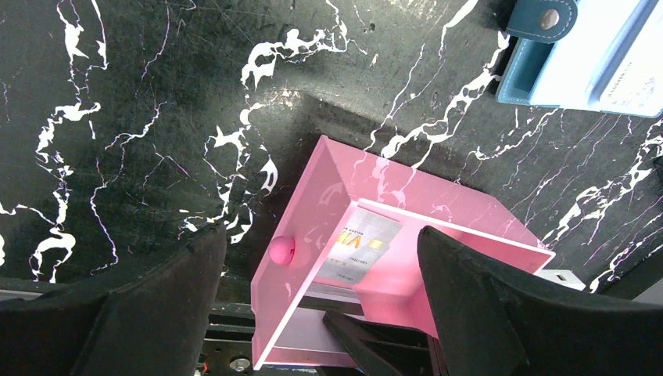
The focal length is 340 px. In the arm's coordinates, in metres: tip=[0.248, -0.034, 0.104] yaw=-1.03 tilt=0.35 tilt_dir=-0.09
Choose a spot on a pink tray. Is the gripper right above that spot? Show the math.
Pink tray: at (351, 180)
Where the gripper would land: (292, 142)
Gap right in the image ≈ 0.024 m
Gap up in the image ≈ -0.001 m
Image right, in the arm's axes = (cos(yaw), sin(yaw)) = (cos(-1.03), sin(-1.03)) = (0.515, -0.857)
Image up, in the arm's axes = (-sin(yaw), cos(yaw)) = (0.857, 0.515)
Move = gap right × image right + gap up × image up = 0.024 × (0.515, -0.857) + (-0.001) × (0.857, 0.515) = (0.012, -0.021) m
New position = tip + move = (0.248, -0.034) + (0.012, -0.021) = (0.260, -0.055) m
Distance to move = √(0.012² + (-0.021)²) = 0.024 m
Lined up (within 0.02 m)? 0.024 ≥ 0.02, so no
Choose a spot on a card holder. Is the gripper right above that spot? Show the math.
Card holder: at (585, 66)
Where the gripper would land: (292, 142)
Gap right in the image ≈ 0.192 m
Gap up in the image ≈ 0.044 m
Image right, in the arm's axes = (cos(yaw), sin(yaw)) = (cos(-1.03), sin(-1.03)) = (0.515, -0.857)
Image up, in the arm's axes = (-sin(yaw), cos(yaw)) = (0.857, 0.515)
Move = gap right × image right + gap up × image up = 0.192 × (0.515, -0.857) + 0.044 × (0.857, 0.515) = (0.137, -0.142) m
New position = tip + move = (0.248, -0.034) + (0.137, -0.142) = (0.385, -0.176) m
Distance to move = √(0.137² + (-0.142)²) = 0.197 m
Lined up (within 0.02 m)? 0.197 ≥ 0.02, so no
